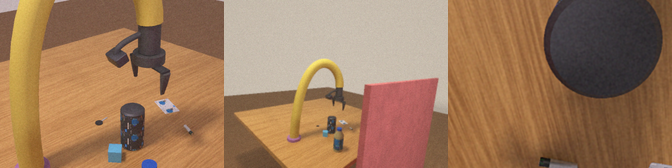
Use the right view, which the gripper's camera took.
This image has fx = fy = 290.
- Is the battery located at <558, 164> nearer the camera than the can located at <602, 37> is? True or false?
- False.
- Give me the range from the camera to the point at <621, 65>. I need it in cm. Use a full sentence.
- Along the camera's viewing axis, the point at <621, 65> is 15.8 cm out.
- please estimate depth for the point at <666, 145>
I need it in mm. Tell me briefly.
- The point at <666, 145> is at a depth of 322 mm.
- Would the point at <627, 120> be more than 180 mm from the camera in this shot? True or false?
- True.
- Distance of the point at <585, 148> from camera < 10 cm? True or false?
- False.
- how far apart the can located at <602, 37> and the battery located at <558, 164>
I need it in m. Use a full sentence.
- The distance of the can located at <602, 37> from the battery located at <558, 164> is about 0.215 m.
